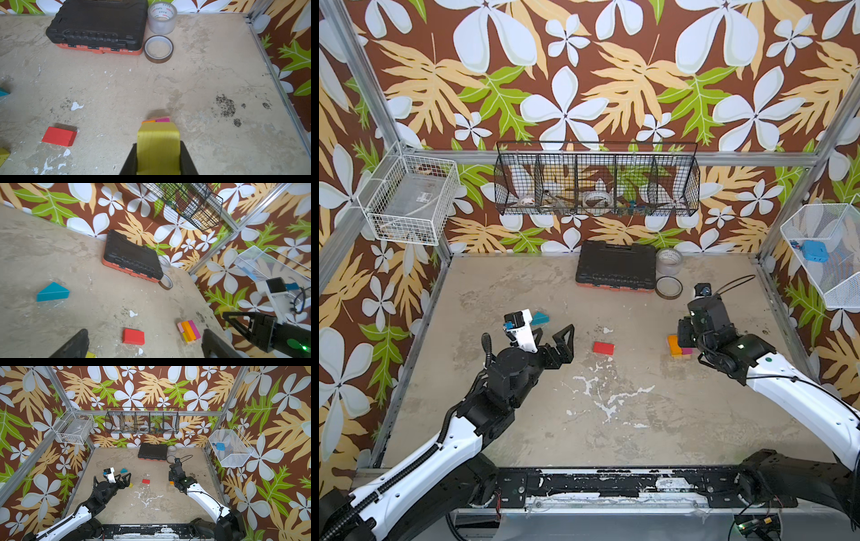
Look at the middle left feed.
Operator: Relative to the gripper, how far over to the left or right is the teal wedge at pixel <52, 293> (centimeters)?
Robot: 20.2 centimeters to the left.
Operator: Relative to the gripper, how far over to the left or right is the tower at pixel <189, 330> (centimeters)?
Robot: 15.4 centimeters to the right.
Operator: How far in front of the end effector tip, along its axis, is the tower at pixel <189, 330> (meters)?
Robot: Approx. 0.207 meters.
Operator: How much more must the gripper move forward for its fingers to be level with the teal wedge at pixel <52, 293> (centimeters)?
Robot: Approx. 14.9 centimeters.
